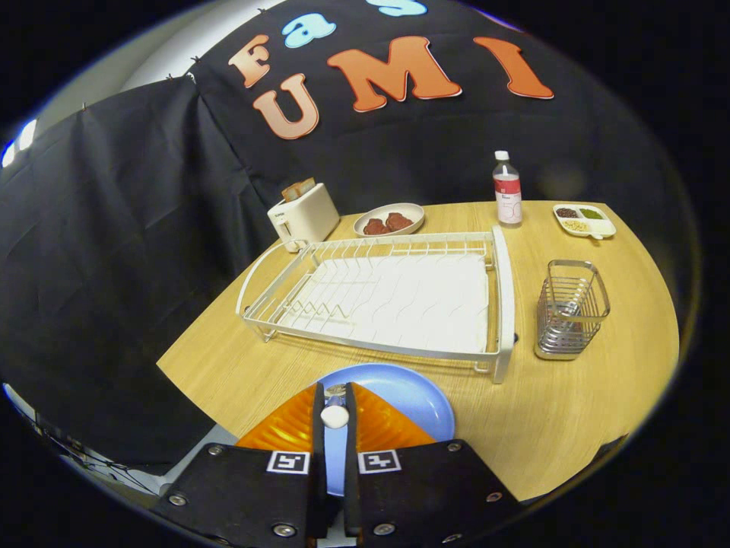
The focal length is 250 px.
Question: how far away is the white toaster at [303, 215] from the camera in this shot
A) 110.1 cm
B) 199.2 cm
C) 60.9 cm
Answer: C) 60.9 cm

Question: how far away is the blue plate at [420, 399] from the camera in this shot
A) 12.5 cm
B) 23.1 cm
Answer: B) 23.1 cm

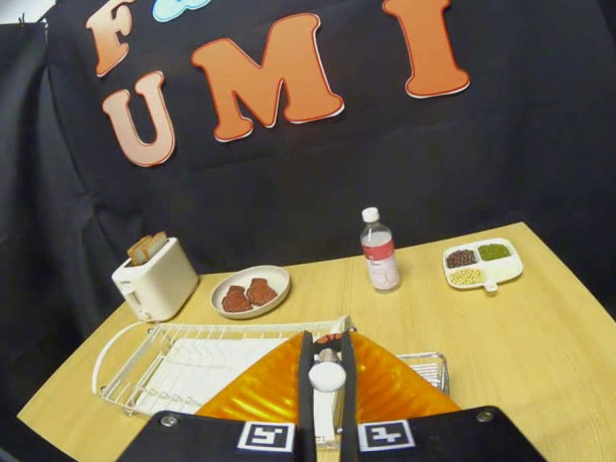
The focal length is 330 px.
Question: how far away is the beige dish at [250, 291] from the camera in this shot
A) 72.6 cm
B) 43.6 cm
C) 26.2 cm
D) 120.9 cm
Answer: A) 72.6 cm

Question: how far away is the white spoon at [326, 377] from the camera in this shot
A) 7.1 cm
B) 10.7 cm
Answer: B) 10.7 cm

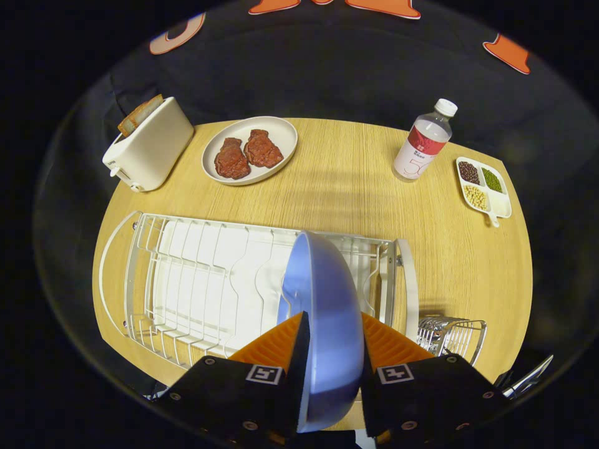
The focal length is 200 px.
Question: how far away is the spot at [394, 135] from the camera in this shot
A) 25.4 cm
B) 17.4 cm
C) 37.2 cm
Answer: C) 37.2 cm

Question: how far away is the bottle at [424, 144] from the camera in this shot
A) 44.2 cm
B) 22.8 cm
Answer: B) 22.8 cm

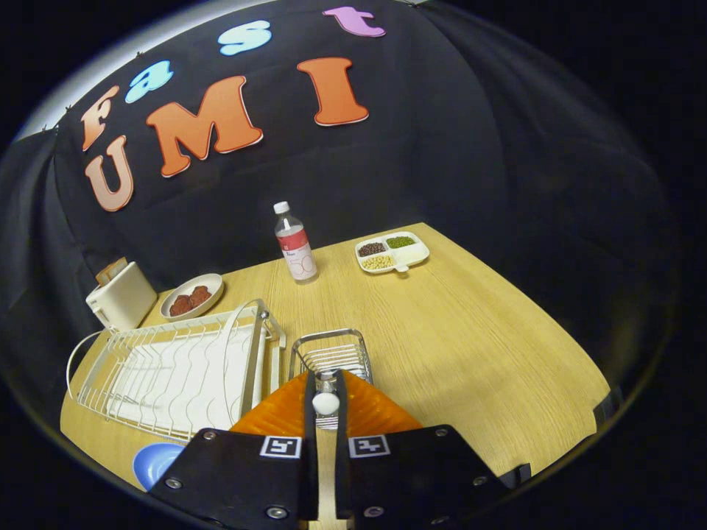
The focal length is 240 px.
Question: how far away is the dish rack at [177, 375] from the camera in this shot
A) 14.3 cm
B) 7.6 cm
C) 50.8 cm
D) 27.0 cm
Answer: D) 27.0 cm

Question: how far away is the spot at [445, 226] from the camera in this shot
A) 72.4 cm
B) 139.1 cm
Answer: A) 72.4 cm

